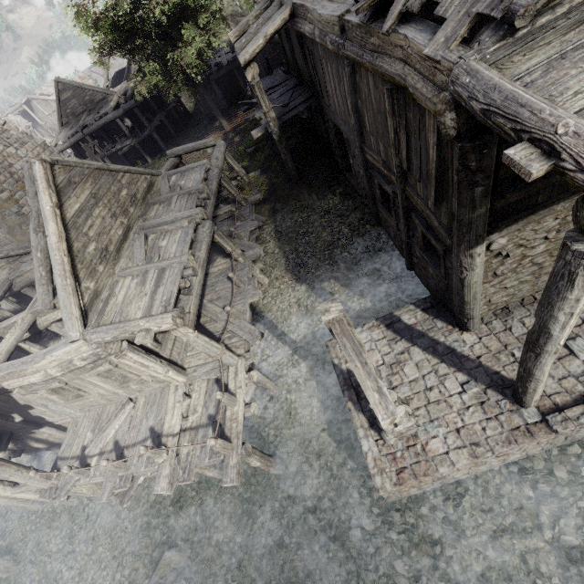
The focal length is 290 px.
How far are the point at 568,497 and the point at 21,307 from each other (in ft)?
78.5

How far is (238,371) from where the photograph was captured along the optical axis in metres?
8.57

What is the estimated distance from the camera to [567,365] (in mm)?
6184

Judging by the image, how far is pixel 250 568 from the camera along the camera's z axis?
7879mm

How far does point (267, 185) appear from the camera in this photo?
15.1m

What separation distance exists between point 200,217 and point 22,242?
22.1 meters

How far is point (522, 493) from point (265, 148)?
18.0m

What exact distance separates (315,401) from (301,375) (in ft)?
3.47

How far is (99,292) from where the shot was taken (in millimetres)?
8562

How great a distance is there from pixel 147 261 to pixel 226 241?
301 centimetres

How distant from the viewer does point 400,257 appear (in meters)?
10.8

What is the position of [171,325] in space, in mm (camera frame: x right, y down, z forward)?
(-2989, 823, 7219)

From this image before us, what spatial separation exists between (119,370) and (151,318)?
257cm

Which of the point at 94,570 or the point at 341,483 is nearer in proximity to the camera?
the point at 341,483

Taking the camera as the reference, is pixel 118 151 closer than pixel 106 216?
No

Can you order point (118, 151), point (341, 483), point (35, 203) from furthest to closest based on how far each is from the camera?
point (118, 151) → point (35, 203) → point (341, 483)

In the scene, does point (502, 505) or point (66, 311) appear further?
point (66, 311)

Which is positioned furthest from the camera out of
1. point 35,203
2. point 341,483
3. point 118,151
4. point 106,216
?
point 118,151

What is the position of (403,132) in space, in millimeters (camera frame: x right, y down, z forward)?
(2251, -3206, 5879)

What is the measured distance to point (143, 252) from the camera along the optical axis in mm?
9391

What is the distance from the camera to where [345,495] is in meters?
7.77

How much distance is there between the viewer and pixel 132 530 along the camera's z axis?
10039mm

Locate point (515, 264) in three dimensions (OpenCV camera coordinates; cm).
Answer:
(493, -61, 645)
